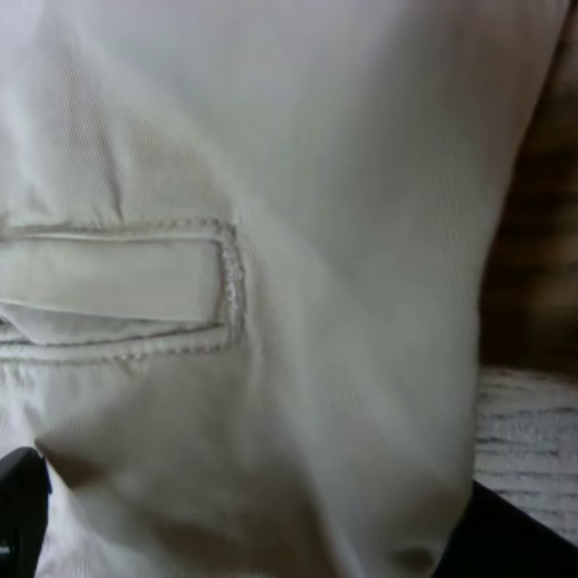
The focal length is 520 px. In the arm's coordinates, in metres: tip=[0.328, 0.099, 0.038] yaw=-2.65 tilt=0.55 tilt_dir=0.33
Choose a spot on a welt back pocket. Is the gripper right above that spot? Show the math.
Welt back pocket: at (34, 289)
Where the gripper would land: (236, 461)
Gap right in the image ~ -0.054 m
Gap up in the image ~ 0.024 m
Image right, in the arm's axes = (cos(yaw), sin(yaw)) = (cos(-2.65), sin(-2.65)) = (-0.882, -0.472)
Image up, in the arm's axes = (-sin(yaw), cos(yaw)) = (0.472, -0.882)
Move = gap right * image right + gap up * image up = -0.054 * (-0.882, -0.472) + 0.024 * (0.472, -0.882) = (0.059, 0.004) m
New position = tip + move = (0.328, 0.099) + (0.059, 0.004) = (0.387, 0.103) m
Distance to move = sqrt(0.059**2 + 0.004**2) = 0.059 m
Lined up (within 0.02 m)? 0.059 >= 0.02, so no
